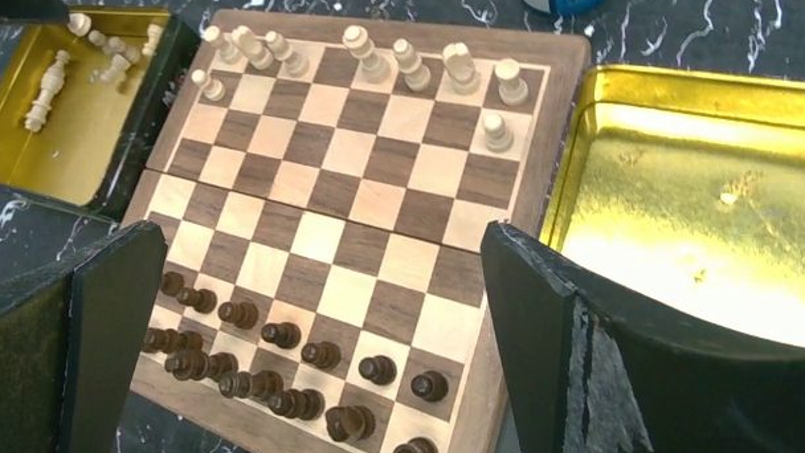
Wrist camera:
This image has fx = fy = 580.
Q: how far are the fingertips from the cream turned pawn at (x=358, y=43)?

21.8 cm

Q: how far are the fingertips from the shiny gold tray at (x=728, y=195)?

25.6 cm

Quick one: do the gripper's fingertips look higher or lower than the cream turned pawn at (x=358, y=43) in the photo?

lower

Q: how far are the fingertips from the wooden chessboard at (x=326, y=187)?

21.9 cm

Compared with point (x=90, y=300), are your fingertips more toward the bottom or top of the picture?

top

